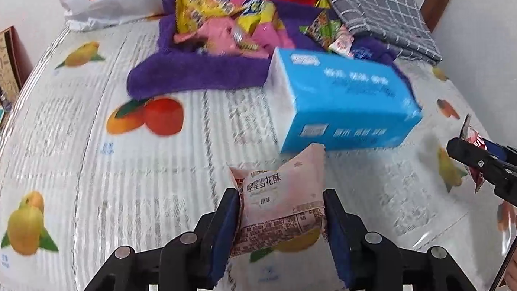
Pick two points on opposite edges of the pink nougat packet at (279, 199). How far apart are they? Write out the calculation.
Physical size ≈ 3.9 cm
Opposite edges: (241, 200), (323, 198)
Size in pixels = √((323 − 241)² + (200 − 198)²) = 82 px
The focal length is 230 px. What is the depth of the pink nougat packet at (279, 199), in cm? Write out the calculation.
Distance from the camera = focal length × physical size / size in pixels = 230 × 3.9 / 82 = 10.9 cm
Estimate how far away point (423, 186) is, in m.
0.223
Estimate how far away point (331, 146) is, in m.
0.216
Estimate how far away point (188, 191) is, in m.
0.164
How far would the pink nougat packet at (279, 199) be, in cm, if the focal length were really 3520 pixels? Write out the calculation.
Distance from the camera = focal length × physical size / size in pixels = 3520 × 3.9 / 82 = 167.4 cm
